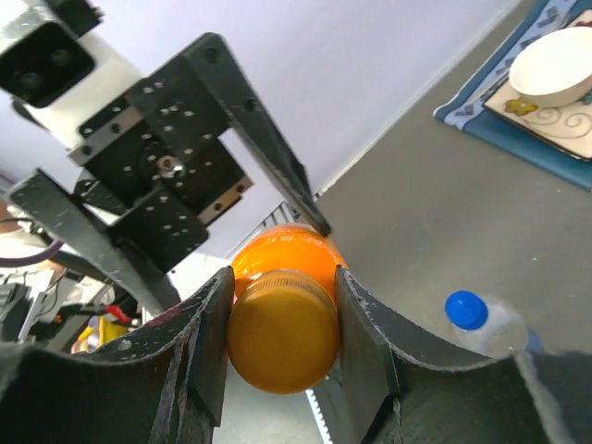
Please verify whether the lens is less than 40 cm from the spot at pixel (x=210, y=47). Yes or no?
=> yes
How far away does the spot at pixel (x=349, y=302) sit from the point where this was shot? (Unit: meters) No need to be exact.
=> 0.12 m, roughly.
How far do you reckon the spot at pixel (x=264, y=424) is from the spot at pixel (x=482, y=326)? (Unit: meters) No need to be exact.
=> About 0.29 m, straight-line.
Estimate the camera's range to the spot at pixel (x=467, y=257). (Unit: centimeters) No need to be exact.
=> Estimated at 55 cm.
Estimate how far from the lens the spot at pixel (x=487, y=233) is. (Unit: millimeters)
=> Somewhere near 548 mm.
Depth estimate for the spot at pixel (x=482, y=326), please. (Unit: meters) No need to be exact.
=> About 0.29 m.
